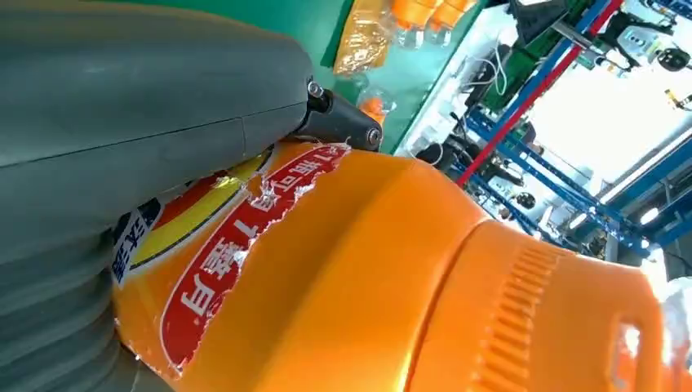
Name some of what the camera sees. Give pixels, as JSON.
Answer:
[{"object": "bottle", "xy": [367, 278]}]

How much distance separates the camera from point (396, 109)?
0.76 meters
